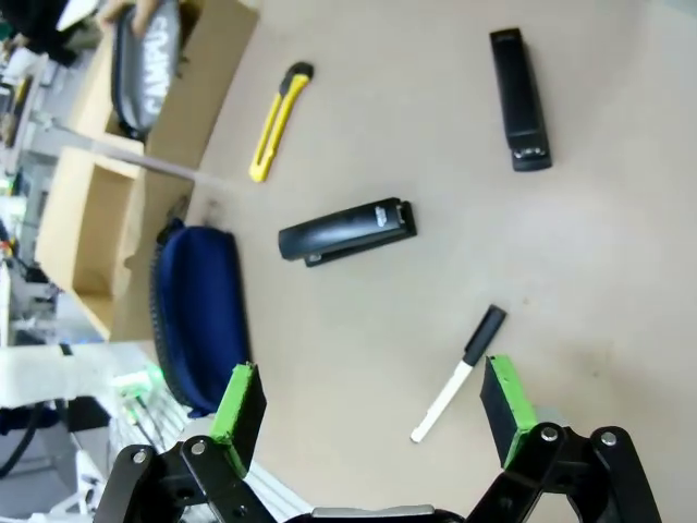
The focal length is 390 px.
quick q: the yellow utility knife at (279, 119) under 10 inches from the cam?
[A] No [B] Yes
A
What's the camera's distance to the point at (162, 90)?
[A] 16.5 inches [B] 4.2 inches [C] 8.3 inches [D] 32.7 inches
A
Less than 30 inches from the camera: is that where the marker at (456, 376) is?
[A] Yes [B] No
A
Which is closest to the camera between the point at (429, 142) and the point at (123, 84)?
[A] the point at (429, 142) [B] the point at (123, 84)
A
